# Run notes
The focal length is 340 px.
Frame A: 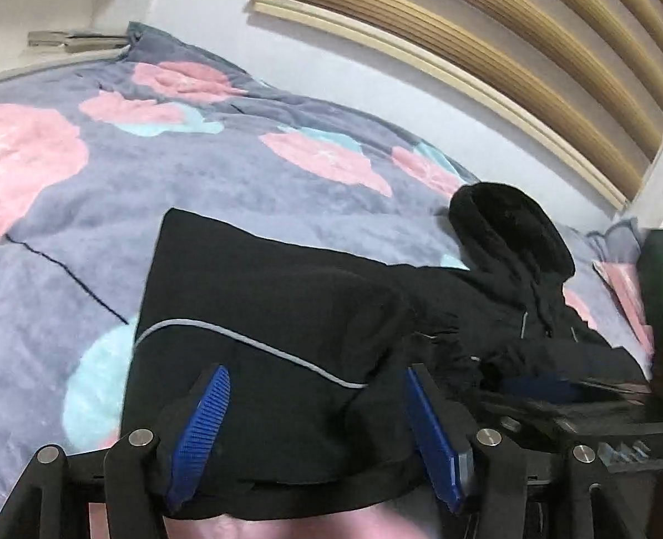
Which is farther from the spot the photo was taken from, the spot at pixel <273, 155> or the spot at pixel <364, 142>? the spot at pixel <364, 142>
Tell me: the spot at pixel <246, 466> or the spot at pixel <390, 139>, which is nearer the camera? the spot at pixel <246, 466>
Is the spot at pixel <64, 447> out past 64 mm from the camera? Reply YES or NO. YES
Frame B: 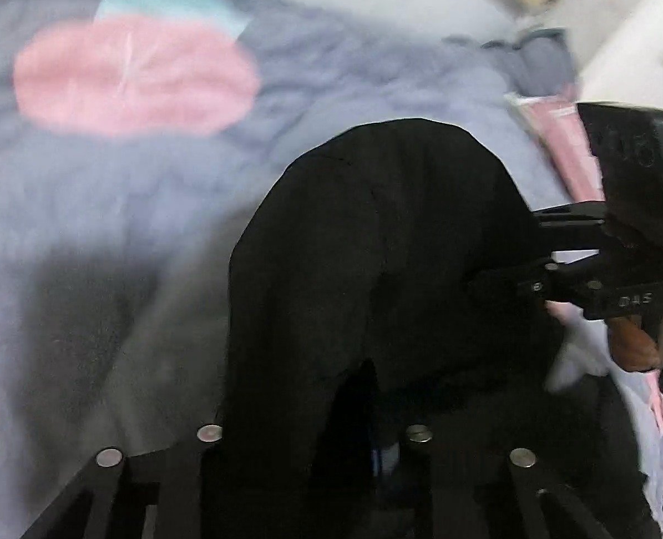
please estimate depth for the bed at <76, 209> around 146 mm
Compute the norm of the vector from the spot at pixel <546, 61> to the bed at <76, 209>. around 839 mm
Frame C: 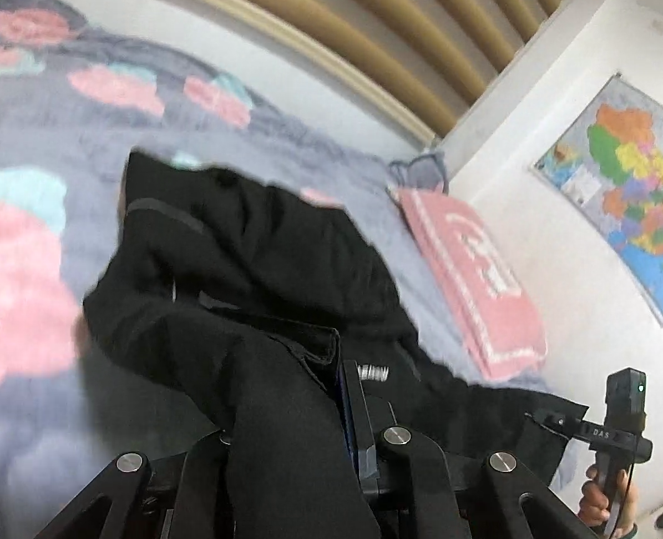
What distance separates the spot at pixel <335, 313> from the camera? around 385 mm
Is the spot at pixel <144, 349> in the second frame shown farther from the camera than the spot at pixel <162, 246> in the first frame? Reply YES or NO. NO
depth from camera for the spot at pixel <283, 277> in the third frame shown around 361 mm
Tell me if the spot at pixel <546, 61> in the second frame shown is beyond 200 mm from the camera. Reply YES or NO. YES
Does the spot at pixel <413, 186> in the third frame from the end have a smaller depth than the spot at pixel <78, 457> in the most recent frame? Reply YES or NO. NO
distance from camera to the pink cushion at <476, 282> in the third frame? around 855 mm
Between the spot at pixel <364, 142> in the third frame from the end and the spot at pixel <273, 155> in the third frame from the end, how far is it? around 320 mm
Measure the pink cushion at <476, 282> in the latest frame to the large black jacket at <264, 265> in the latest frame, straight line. around 675 mm
